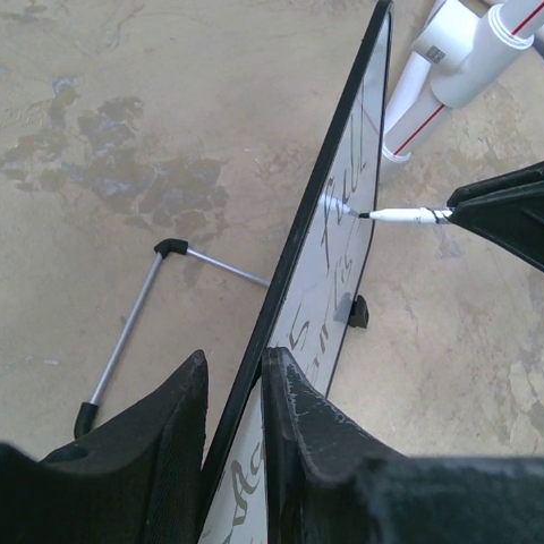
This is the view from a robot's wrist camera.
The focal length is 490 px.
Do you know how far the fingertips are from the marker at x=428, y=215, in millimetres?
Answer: 177 millimetres
